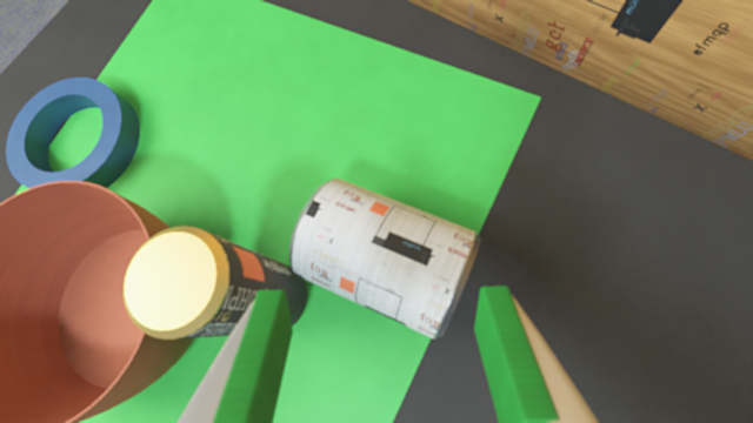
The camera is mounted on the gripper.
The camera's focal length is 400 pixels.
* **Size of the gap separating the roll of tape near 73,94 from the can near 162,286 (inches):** 6.4
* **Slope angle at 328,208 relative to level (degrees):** 14
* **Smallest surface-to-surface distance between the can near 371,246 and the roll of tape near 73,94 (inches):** 7.9
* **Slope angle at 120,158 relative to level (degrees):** 90
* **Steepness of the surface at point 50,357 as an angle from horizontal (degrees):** 71
